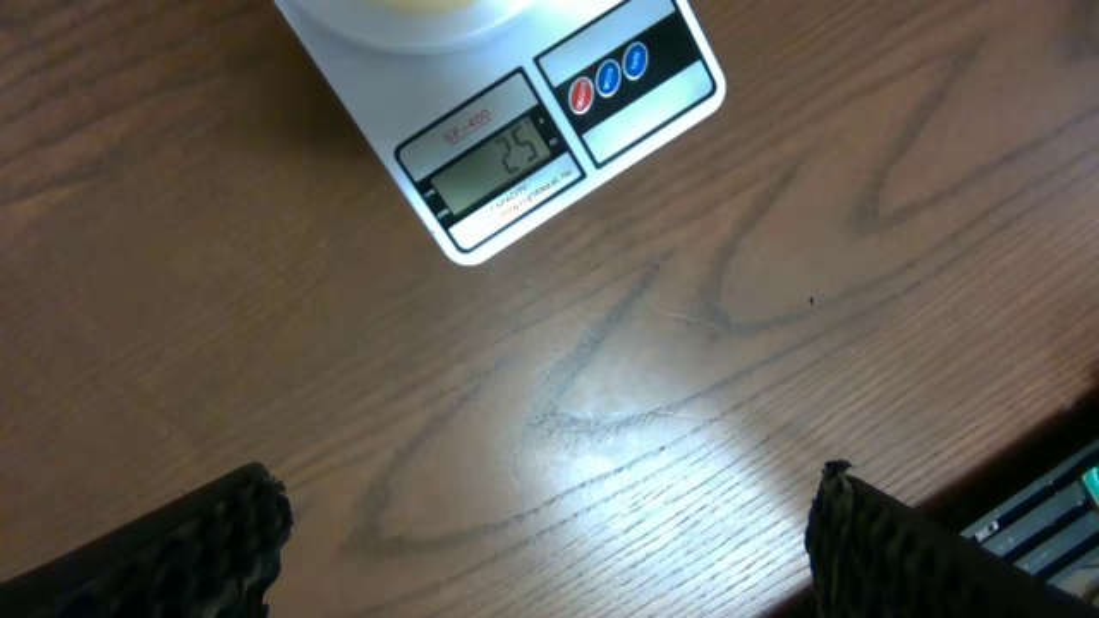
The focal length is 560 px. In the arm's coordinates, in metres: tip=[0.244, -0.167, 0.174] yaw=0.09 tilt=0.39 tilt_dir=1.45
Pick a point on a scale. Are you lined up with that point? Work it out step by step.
Scale: pixel (512, 96)
Going straight down, the gripper lands at: (519, 350)
Error right in the picture ~ -0.005 m
Error up in the picture ~ 0.115 m
Picture right, in the arm's axes = (cos(yaw), sin(yaw)) = (cos(0.09), sin(0.09)) = (0.996, 0.090)
Picture up, in the arm's axes = (-sin(yaw), cos(yaw)) = (-0.090, 0.996)
Move = error right * picture right + error up * picture up = -0.005 * (0.996, 0.090) + 0.115 * (-0.090, 0.996) = (-0.015, 0.114) m
Goal = tip + move = (0.244, -0.167) + (-0.015, 0.114) = (0.229, -0.053) m
Distance to move = sqrt((-0.015)**2 + 0.114**2) = 0.115 m
Lined up (within 0.02 m)? 0.115 >= 0.02, so no
